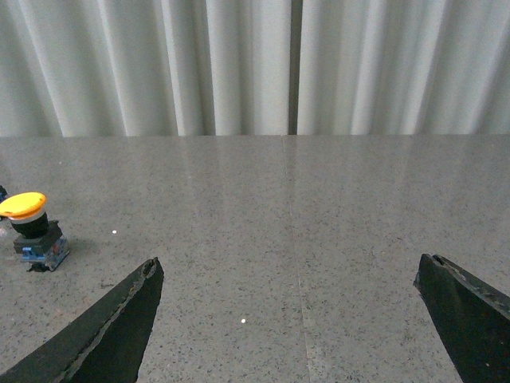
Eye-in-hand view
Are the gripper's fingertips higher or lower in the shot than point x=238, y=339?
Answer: The gripper's fingertips are higher in the shot.
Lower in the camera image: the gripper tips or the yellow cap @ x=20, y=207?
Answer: The gripper tips are lower in the camera image.
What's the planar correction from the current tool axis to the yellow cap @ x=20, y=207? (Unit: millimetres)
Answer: The alignment correction needed for the yellow cap @ x=20, y=207 in the gripper frame is 230 millimetres to the left and 88 millimetres down.
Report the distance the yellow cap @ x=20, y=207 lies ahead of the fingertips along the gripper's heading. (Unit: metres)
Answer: The remaining forward travel before the fingers are even with the yellow cap @ x=20, y=207 is 0.174 metres.
